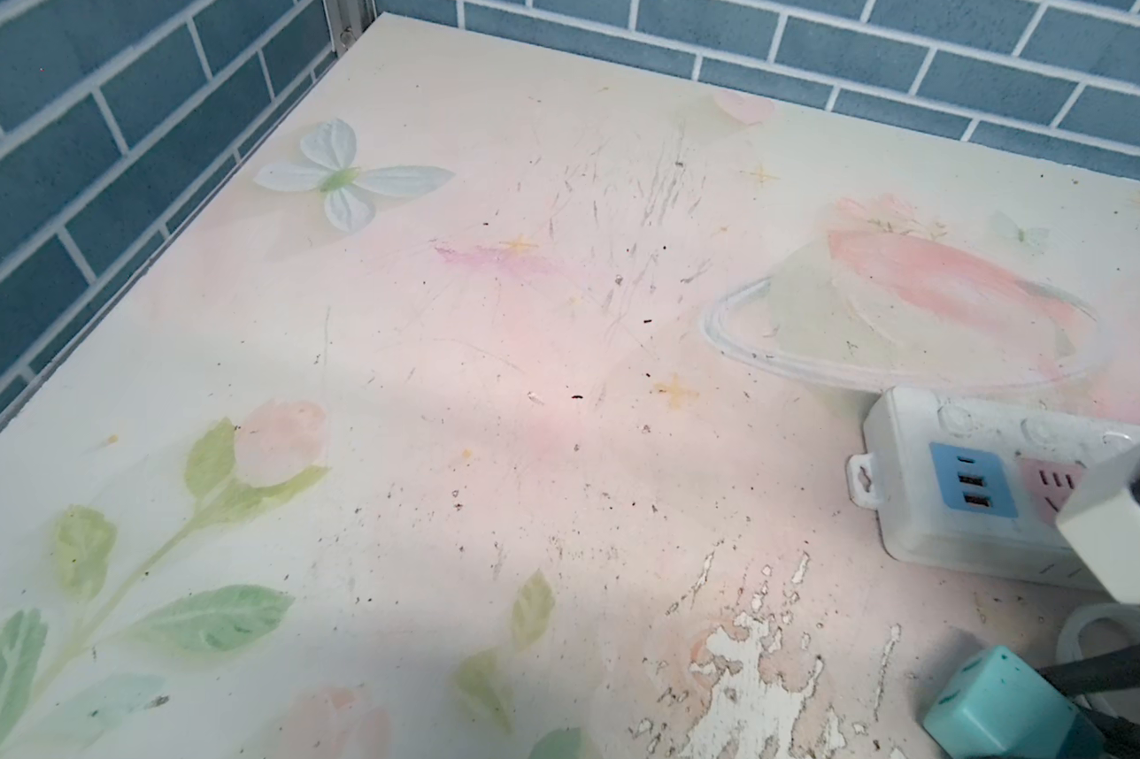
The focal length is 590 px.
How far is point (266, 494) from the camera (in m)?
0.260
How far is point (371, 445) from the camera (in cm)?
28.0
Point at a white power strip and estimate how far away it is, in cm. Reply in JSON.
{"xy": [967, 471], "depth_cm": 27.2}
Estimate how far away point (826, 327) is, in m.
0.361
